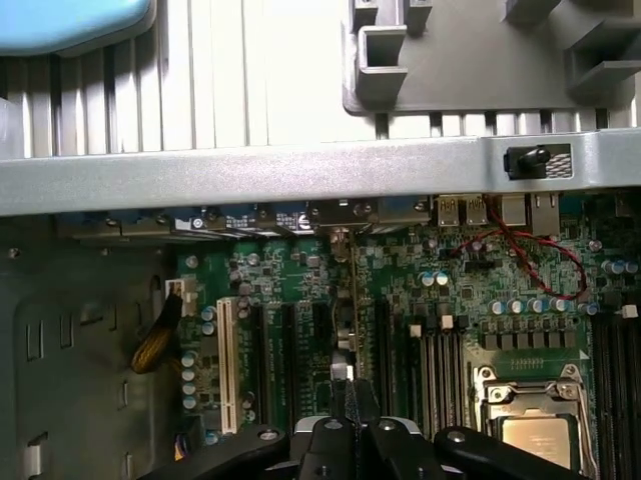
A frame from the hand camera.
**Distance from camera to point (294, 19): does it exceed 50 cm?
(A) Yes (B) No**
B

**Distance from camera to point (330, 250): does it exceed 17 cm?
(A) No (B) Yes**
B

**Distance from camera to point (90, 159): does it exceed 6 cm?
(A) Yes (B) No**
A

